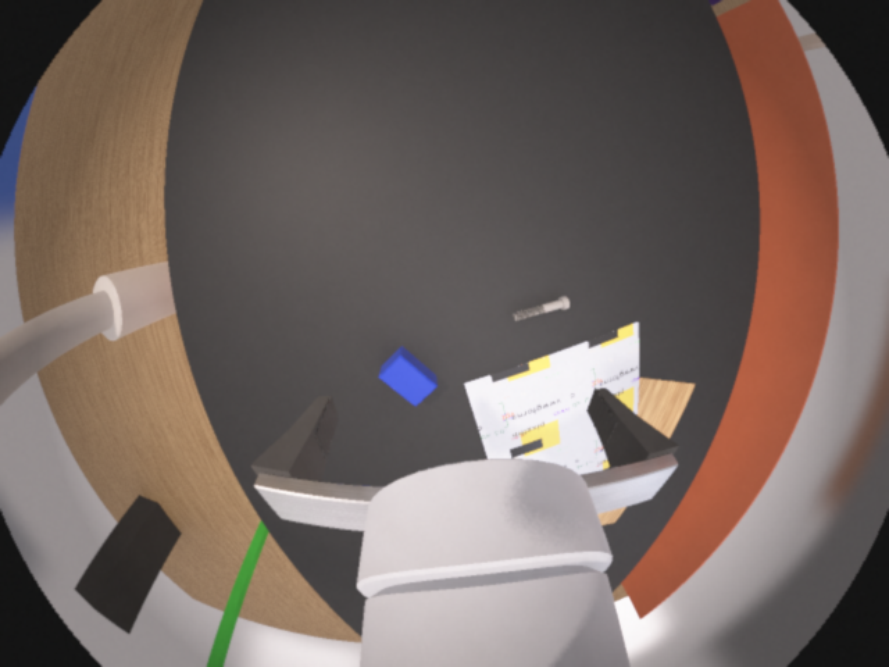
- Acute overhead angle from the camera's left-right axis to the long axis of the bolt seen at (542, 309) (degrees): 15
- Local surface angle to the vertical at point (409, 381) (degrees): 90
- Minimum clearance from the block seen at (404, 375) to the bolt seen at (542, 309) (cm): 9.2
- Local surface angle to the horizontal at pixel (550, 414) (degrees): 0
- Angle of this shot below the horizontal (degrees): 72
